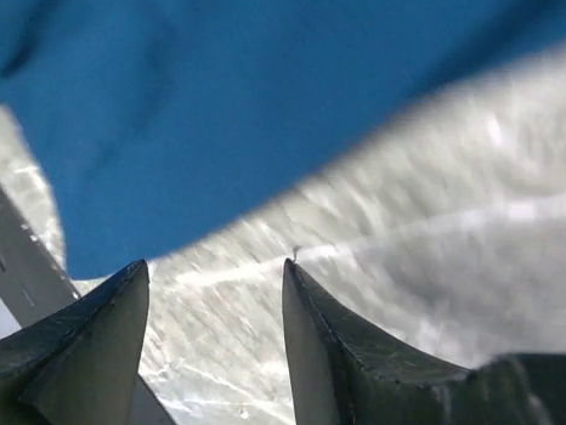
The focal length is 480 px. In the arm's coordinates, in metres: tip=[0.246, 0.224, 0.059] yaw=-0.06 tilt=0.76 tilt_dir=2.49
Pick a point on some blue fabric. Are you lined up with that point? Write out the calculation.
Blue fabric: pixel (181, 69)
Spot straight below the gripper: (301, 212)
Gap right in the image ≈ -0.050 m
Gap up in the image ≈ 0.050 m
Image right, in the arm's axes = (cos(yaw), sin(yaw)) = (cos(-0.06), sin(-0.06)) = (0.998, -0.060)
Image up, in the arm's axes = (-sin(yaw), cos(yaw)) = (0.060, 0.998)
Move = gap right * image right + gap up * image up = -0.050 * (0.998, -0.060) + 0.050 * (0.060, 0.998) = (-0.047, 0.053) m
New position = tip + move = (0.246, 0.224) + (-0.047, 0.053) = (0.199, 0.277) m
Distance to move = sqrt((-0.047)^2 + 0.053^2) = 0.071 m
Lined up (within 0.02 m)? 0.071 >= 0.02, so no
